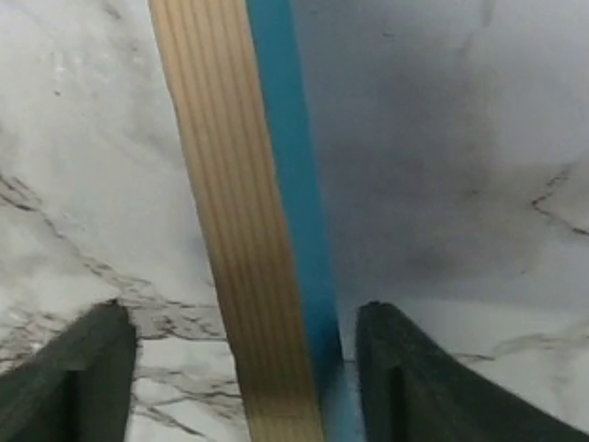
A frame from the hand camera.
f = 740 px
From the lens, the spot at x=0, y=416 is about 87 millimeters away.
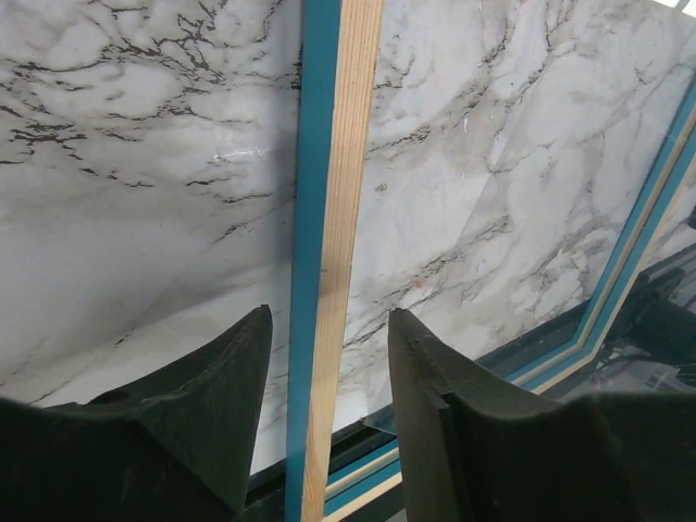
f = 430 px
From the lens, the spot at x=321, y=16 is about 124 millimeters away.
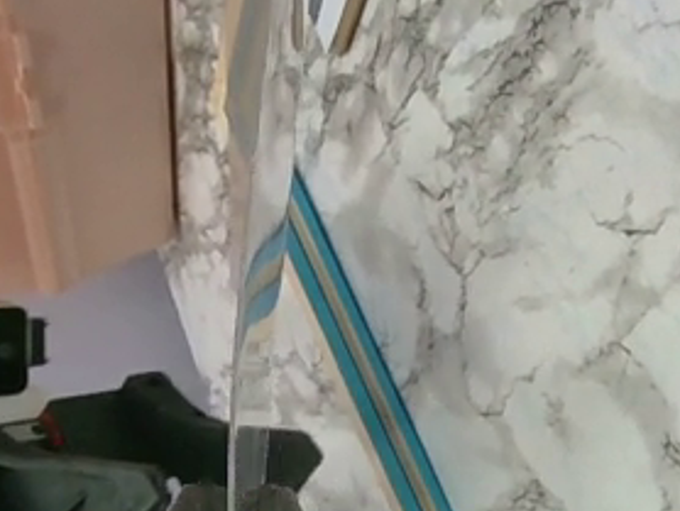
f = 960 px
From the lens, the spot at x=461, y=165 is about 365 millimeters away.
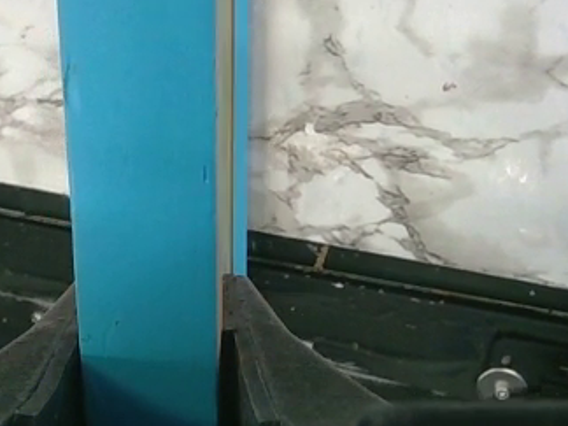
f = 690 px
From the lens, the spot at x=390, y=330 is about 454 millimeters away.
